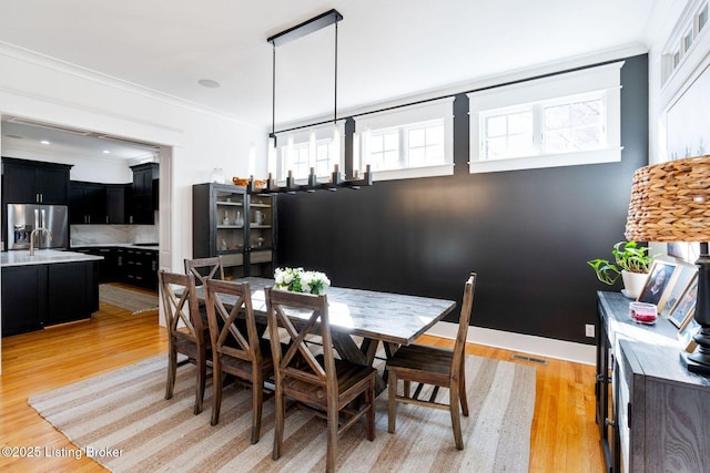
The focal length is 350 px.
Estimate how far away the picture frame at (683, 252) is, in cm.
193.6
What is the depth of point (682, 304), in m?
1.620
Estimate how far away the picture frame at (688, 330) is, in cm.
139.4
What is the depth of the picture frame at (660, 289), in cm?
203.7
